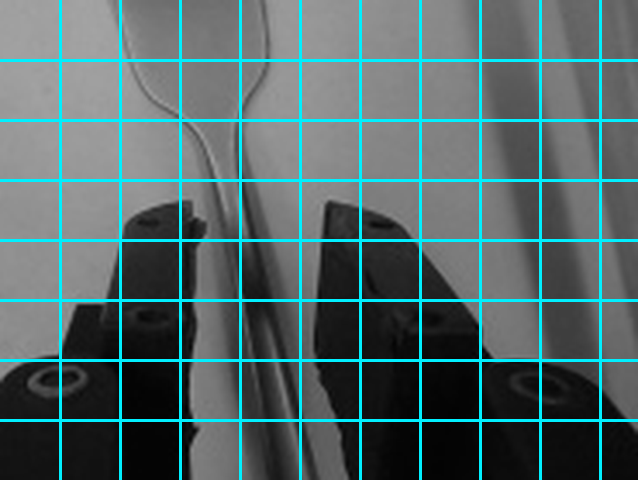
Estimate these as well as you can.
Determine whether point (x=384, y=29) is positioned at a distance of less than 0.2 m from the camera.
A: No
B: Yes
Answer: B
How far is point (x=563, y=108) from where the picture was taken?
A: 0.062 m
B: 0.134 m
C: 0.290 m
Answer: B
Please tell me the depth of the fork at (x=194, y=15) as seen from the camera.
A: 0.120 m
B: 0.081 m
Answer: A
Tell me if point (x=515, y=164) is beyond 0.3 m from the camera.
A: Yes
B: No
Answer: B
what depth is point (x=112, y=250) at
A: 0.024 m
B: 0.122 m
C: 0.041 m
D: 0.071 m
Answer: B
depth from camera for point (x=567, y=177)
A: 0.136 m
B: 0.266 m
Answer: A
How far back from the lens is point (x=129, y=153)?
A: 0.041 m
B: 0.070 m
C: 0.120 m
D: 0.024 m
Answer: C
